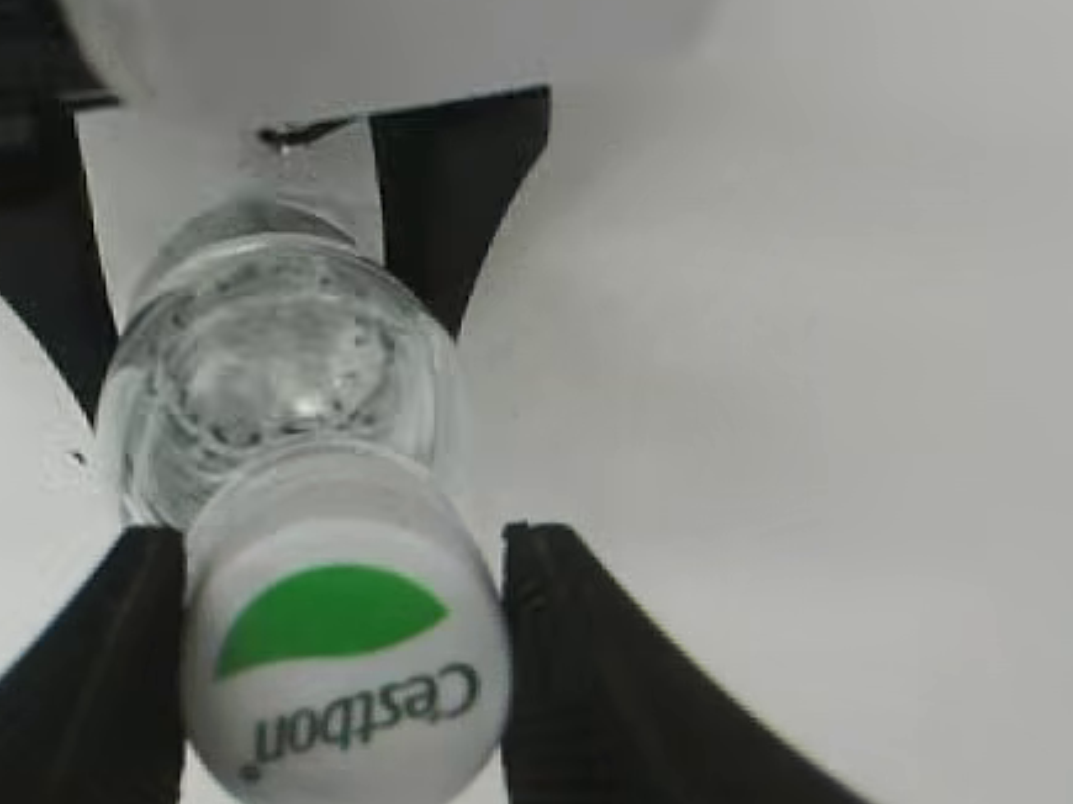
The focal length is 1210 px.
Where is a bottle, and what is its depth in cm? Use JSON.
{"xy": [282, 413], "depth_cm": 16.6}
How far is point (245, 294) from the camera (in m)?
0.173
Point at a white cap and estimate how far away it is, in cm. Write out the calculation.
Pixel: (346, 637)
Edges: (188, 639), (506, 639)
Size in pixels = 506 - 188 = 318 px
True size ≈ 2.9 cm
Depth = focal length · true size / size in pixels = 1210 · 2.9 / 318 = 11.0 cm
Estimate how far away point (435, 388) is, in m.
0.177
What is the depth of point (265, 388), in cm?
16.7
